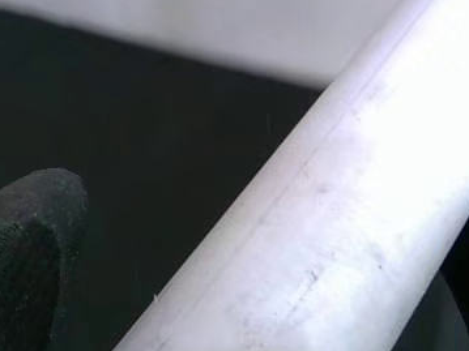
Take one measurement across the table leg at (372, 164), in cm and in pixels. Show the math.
Real size ≈ 3.1 cm
Endpoints: (308, 112), (458, 234)
Size in the image = sqrt((458 - 308)^2 + (234 - 112)^2) = 193 px
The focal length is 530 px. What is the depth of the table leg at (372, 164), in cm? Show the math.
Depth = focal length * real size / size in the image = 530 * 3.1 / 193 = 8.5 cm
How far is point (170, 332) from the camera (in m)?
0.073
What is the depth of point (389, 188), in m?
0.077
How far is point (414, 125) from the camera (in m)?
0.081
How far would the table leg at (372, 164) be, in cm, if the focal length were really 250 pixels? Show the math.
Depth = focal length * real size / size in the image = 250 * 3.1 / 193 = 4.0 cm
